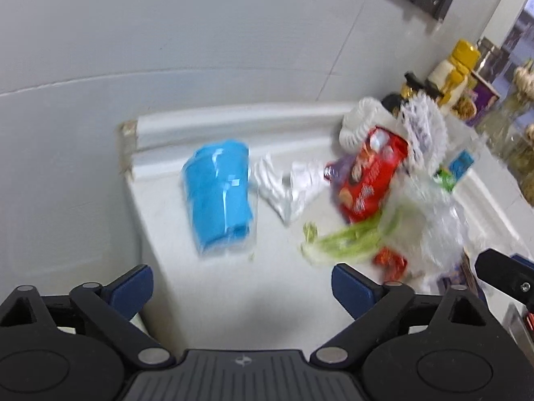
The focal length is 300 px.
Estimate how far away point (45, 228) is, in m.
0.286
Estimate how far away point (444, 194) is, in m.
0.236
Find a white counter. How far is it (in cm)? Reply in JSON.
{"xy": [212, 299], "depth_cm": 23.1}
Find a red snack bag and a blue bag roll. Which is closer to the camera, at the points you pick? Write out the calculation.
Red snack bag: at (368, 177), depth ~ 28.7 cm
Blue bag roll: at (218, 202), depth ~ 23.9 cm
Compare the depths: 23.9 < 28.7
Answer: blue bag roll
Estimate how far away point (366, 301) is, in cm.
10.3
